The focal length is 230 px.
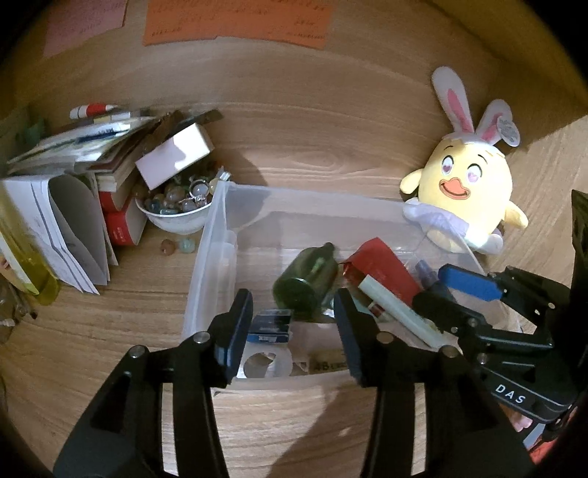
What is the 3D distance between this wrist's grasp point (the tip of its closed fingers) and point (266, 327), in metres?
0.03

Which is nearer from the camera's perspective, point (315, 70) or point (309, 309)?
point (309, 309)

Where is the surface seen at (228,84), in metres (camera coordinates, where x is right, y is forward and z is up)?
(-0.073, 0.204, 0.172)

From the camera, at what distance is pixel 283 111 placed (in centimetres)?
24.3

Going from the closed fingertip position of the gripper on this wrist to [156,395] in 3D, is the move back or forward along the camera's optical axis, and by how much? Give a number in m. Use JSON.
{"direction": "back", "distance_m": 0.077}

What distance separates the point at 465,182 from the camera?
0.740ft

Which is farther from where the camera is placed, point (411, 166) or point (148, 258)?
point (411, 166)

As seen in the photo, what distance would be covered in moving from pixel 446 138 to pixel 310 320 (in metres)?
0.32

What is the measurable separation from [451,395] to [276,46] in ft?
0.99

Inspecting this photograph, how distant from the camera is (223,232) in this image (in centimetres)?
20.2

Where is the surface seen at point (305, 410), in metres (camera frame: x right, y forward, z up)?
(0.009, 0.133, -0.131)

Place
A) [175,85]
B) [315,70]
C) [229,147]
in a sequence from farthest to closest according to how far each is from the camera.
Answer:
[229,147], [315,70], [175,85]

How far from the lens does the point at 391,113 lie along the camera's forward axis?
0.862 feet

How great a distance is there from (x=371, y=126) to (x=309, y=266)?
225 millimetres

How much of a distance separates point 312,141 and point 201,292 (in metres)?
0.24

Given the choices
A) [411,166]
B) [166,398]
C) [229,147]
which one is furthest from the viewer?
[411,166]

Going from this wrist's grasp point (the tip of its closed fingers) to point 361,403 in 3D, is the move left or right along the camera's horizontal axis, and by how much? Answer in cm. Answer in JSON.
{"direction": "right", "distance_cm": 5.5}

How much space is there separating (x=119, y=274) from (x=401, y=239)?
0.33 meters

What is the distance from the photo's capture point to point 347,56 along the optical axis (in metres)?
0.20

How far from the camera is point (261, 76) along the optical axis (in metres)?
0.21

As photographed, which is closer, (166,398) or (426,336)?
(166,398)

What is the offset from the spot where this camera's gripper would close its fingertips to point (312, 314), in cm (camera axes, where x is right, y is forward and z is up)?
(1.4, 3.3, -2.3)

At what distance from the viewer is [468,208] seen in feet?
0.74

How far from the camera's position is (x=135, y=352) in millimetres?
64

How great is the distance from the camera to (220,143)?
0.25 meters

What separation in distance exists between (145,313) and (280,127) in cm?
25.4

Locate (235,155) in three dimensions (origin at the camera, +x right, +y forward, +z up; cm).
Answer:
(-7.5, 26.9, 10.5)
